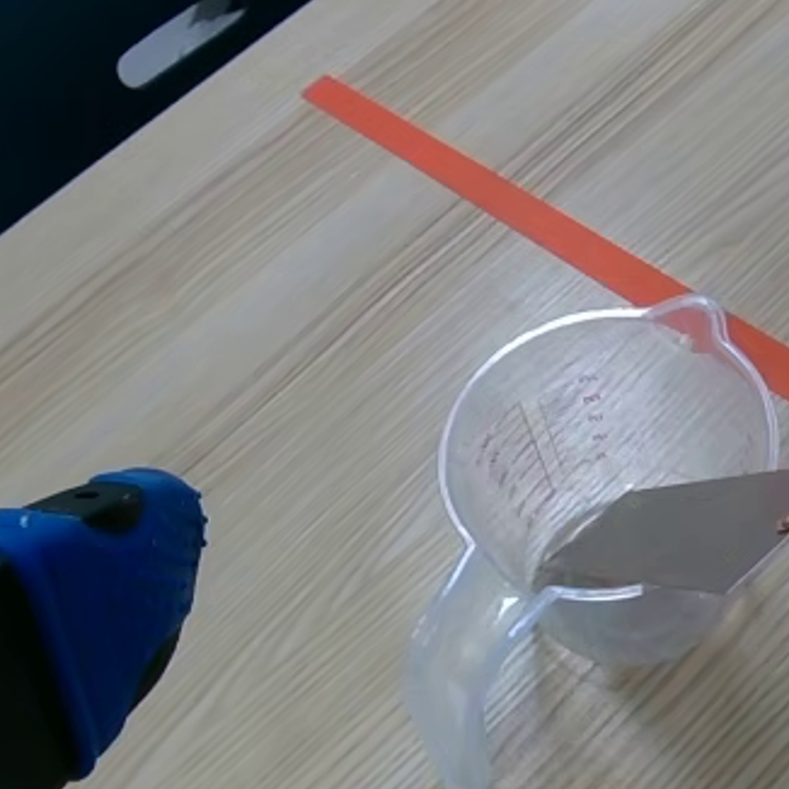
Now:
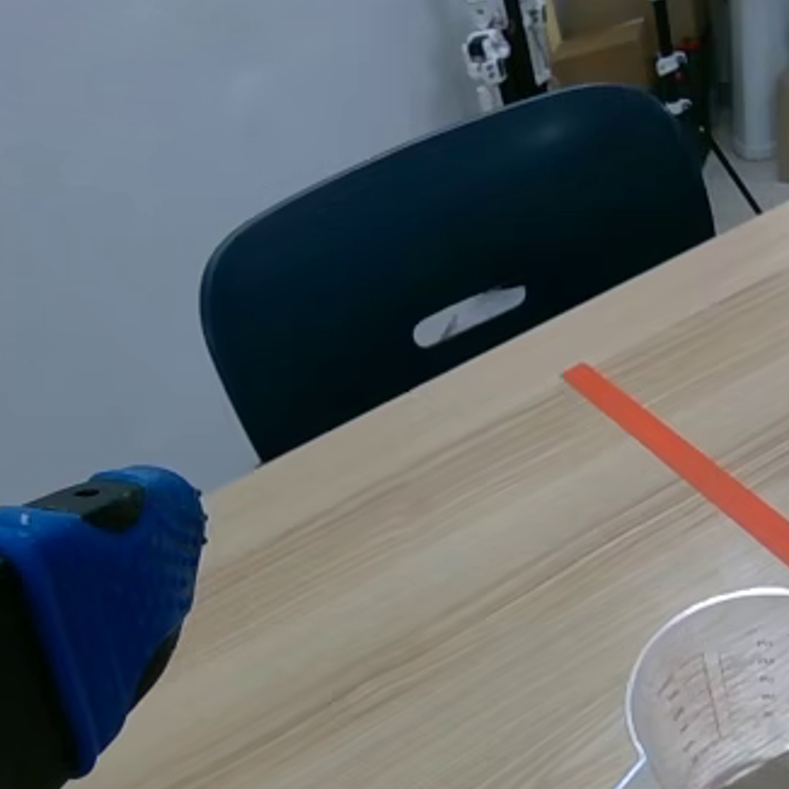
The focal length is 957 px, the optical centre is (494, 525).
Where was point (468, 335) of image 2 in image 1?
[185, 64]
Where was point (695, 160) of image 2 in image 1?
out of view
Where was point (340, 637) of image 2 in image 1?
[100, 460]
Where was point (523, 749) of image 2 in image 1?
[339, 546]
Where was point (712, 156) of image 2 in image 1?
out of view
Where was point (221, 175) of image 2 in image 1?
out of view
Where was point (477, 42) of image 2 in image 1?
out of view
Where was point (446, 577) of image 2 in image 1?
[211, 364]
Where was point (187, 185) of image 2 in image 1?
out of view
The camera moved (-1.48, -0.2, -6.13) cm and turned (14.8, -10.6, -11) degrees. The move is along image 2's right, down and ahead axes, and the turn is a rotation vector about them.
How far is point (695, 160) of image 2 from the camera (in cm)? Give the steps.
In image 1: out of view, so can't triangulate
Depth by eye ≈ 81.8 cm
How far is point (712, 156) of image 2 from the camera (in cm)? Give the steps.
In image 1: out of view, so can't triangulate
Depth by eye ≈ 258.0 cm
